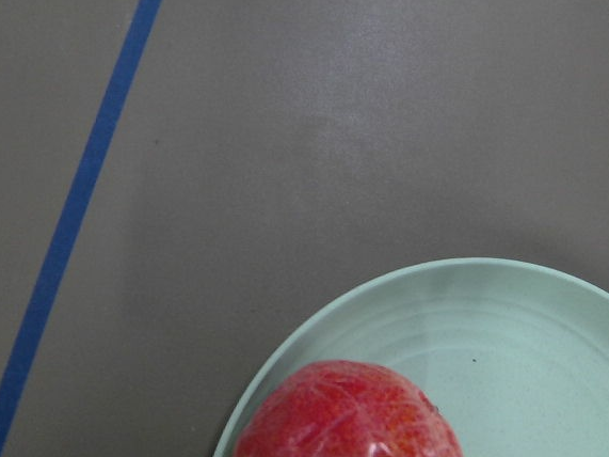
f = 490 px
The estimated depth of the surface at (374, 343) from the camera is 21.6 centimetres.
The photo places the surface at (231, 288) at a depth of 22.5 centimetres.
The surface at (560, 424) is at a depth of 22.6 centimetres.
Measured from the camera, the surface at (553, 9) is 26.1 centimetres away.
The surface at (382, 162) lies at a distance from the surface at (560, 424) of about 14.5 centimetres.
